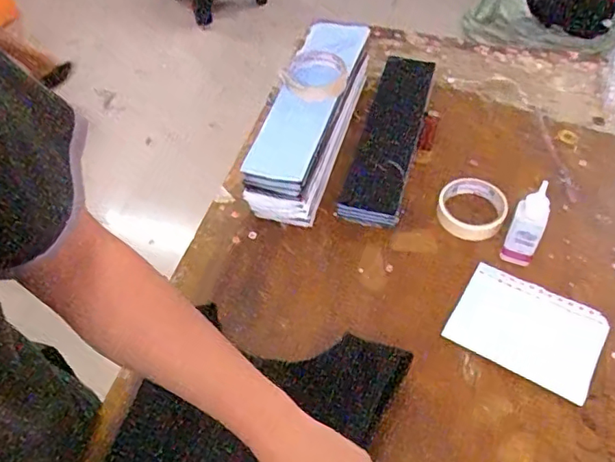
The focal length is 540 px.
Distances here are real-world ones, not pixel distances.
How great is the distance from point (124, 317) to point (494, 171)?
61.0 cm

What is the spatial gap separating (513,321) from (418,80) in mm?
414

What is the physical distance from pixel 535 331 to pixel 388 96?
43.8 centimetres

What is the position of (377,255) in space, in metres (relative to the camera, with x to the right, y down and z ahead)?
(0.092, 0.032, 0.714)

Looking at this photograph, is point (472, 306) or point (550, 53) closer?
point (472, 306)

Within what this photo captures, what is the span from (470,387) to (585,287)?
208mm

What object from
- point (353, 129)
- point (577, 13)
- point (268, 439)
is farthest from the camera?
point (577, 13)

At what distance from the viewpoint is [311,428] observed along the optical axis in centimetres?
44.5

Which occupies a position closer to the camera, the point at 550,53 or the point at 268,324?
the point at 268,324

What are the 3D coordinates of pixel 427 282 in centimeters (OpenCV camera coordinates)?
(15.2, 6.5, 68.1)

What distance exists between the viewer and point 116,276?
17.20 inches

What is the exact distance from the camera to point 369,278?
69.6cm

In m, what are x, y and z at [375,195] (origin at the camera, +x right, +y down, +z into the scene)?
(0.107, -0.055, 0.847)

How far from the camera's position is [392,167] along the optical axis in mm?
839

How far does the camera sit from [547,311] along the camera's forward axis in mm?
639

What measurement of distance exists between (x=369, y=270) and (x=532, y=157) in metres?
0.322

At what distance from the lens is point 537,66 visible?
0.882 meters

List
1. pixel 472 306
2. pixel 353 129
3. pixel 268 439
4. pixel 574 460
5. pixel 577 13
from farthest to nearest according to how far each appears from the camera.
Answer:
pixel 577 13 → pixel 353 129 → pixel 472 306 → pixel 574 460 → pixel 268 439

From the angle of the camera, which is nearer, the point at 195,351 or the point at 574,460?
the point at 195,351

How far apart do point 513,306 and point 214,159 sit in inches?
64.34

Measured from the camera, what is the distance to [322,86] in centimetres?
73.5

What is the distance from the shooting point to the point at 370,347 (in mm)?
618

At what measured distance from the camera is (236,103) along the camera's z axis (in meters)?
2.233
